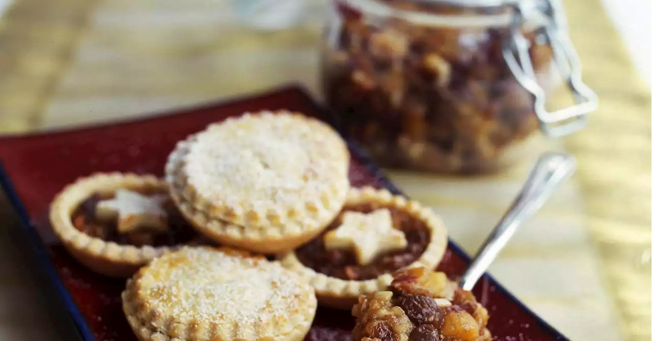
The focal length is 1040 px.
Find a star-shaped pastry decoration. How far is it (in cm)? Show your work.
Pixel: (367, 234)
Edges: (324, 236), (404, 233)
Size in pixels = √((404 - 324)² + (236 - 233)²) = 80 px
Actual size ≈ 2.9 cm
Distance = focal length · actual size / size in pixels = 1040 · 2.9 / 80 = 37.7 cm
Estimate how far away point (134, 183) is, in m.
0.40
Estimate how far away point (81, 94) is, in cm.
51.6
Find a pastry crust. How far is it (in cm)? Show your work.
Pixel: (261, 180)
Edges: (168, 185), (347, 174)
Size in pixels = √((347 - 168)² + (185 - 174)²) = 179 px
Actual size ≈ 6.4 cm
Distance = focal length · actual size / size in pixels = 1040 · 6.4 / 179 = 37.2 cm
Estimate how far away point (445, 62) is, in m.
0.42
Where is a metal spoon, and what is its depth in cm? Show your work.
Pixel: (520, 211)
Edges: (460, 287), (566, 153)
Size in pixels = √((566 - 460)² + (287 - 153)²) = 171 px
Actual size ≈ 6.7 cm
Distance = focal length · actual size / size in pixels = 1040 · 6.7 / 171 = 40.7 cm
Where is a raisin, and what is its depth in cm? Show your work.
Pixel: (418, 308)
Edges: (395, 299), (439, 317)
Size in pixels = √((439 - 395)² + (317 - 299)²) = 48 px
Actual size ≈ 1.5 cm
Distance = focal length · actual size / size in pixels = 1040 · 1.5 / 48 = 32.5 cm
